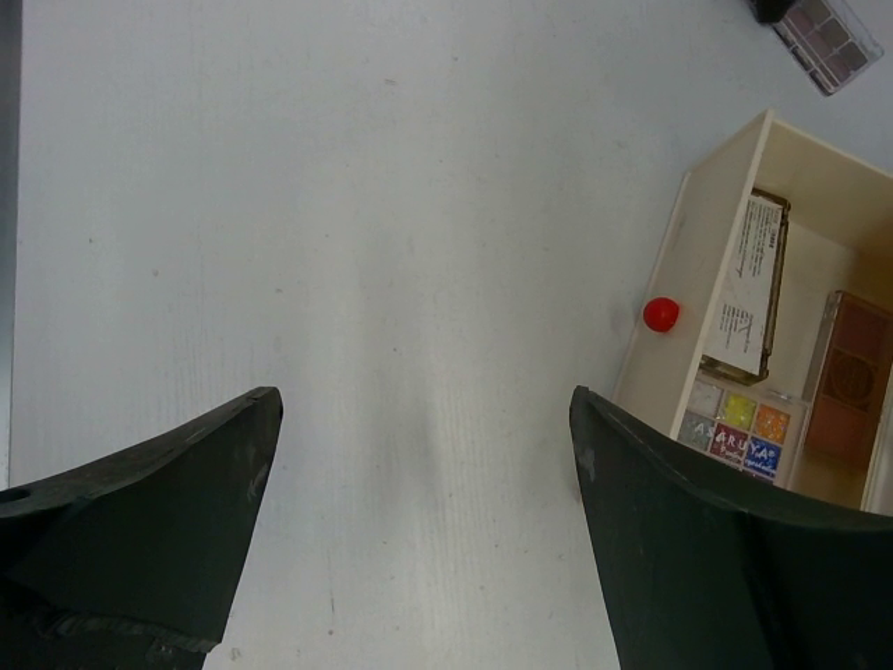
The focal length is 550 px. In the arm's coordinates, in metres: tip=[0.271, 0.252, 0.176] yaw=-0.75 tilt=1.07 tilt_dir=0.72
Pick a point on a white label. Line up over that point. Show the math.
White label: pixel (747, 286)
Going straight down, the gripper lands at: (381, 421)
Gap right in the picture ≈ 0.202 m
Gap up in the picture ≈ 0.078 m
Picture right, in the arm's axes = (cos(yaw), sin(yaw)) = (cos(-0.75), sin(-0.75)) = (0.732, -0.682)
Picture up, in the arm's axes = (-sin(yaw), cos(yaw)) = (0.682, 0.732)
Move = gap right × picture right + gap up × picture up = 0.202 × (0.732, -0.682) + 0.078 × (0.682, 0.732) = (0.201, -0.081) m
New position = tip + move = (0.271, 0.252) + (0.201, -0.081) = (0.472, 0.171) m
Length of the move = √(0.201² + (-0.081)²) = 0.217 m
Lined up already (within 0.02 m)? 0.217 ≥ 0.02, so no
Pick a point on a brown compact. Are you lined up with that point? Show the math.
Brown compact: pixel (850, 370)
Going straight down, the gripper lands at: (381, 421)
Gap right in the picture ≈ 0.290 m
Gap up in the picture ≈ 0.035 m
Picture right, in the arm's axes = (cos(yaw), sin(yaw)) = (cos(-0.75), sin(-0.75)) = (0.732, -0.682)
Picture up, in the arm's axes = (-sin(yaw), cos(yaw)) = (0.682, 0.732)
Move = gap right × picture right + gap up × picture up = 0.290 × (0.732, -0.682) + 0.035 × (0.682, 0.732) = (0.236, -0.172) m
New position = tip + move = (0.271, 0.252) + (0.236, -0.172) = (0.507, 0.080) m
Length of the move = √(0.236² + (-0.172)²) = 0.292 m
Lined up (within 0.02 m)? 0.292 ≥ 0.02, so no
